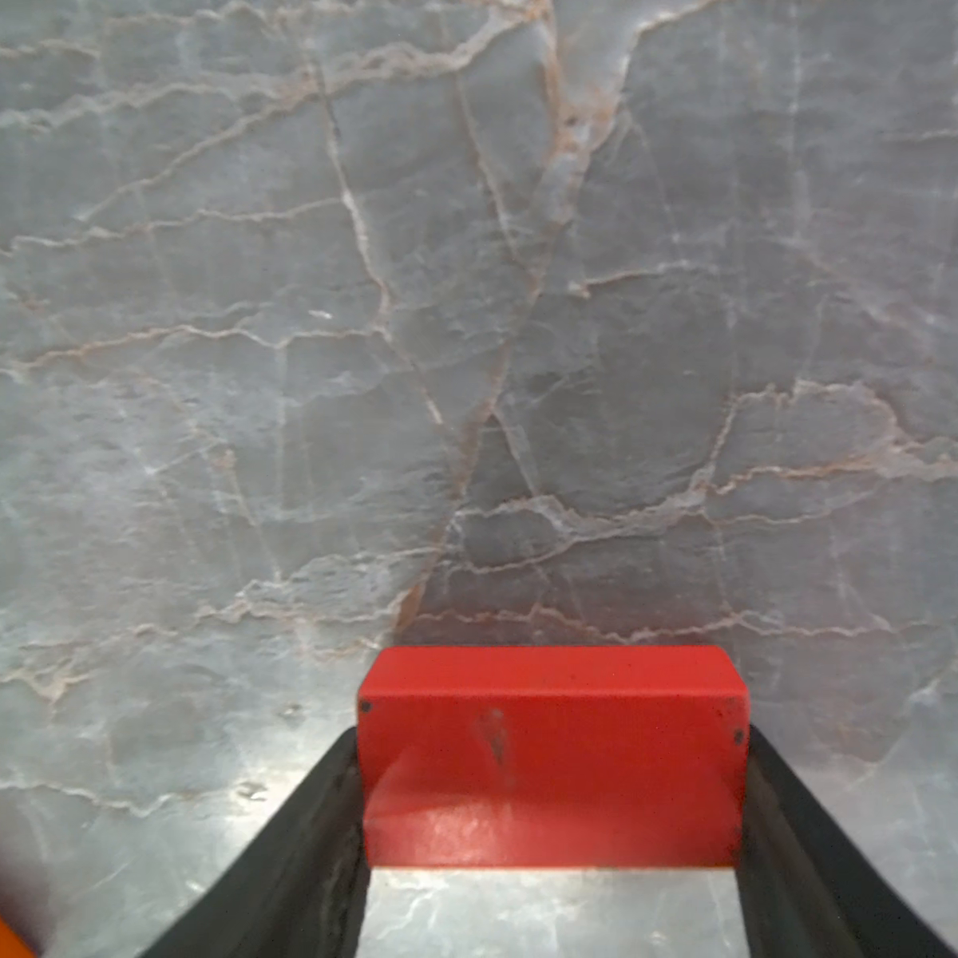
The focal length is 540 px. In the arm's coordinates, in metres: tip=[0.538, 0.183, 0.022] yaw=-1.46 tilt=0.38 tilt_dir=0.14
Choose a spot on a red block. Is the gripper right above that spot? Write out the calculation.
Red block: at (554, 756)
Going straight down, the gripper lands at: (558, 770)
Gap right in the image ≈ 0.000 m
Gap up in the image ≈ 0.010 m
Image right, in the arm's axes = (cos(yaw), sin(yaw)) = (cos(-1.46), sin(-1.46)) = (0.111, -0.994)
Image up, in the arm's axes = (-sin(yaw), cos(yaw)) = (0.994, 0.111)
Move = gap right * image right + gap up * image up = 0.000 * (0.111, -0.994) + 0.010 * (0.994, 0.111) = (0.010, 0.001) m
New position = tip + move = (0.538, 0.183) + (0.010, 0.001) = (0.548, 0.184) m
Distance to move = sqrt(0.010^2 + 0.001^2) = 0.010 m
Lined up (within 0.02 m)? 0.010 < 0.02, so yes
